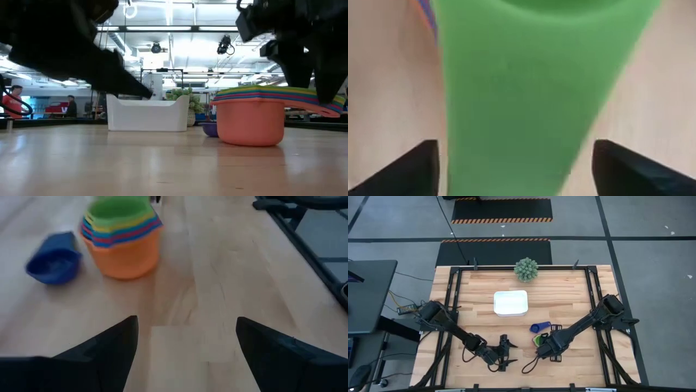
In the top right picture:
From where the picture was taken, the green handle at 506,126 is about 4 inches away.
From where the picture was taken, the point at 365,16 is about 5 inches away.
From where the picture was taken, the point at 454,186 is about 4 inches away.
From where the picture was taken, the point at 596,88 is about 4 inches away.
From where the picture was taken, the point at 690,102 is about 7 inches away.
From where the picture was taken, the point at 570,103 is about 4 inches away.
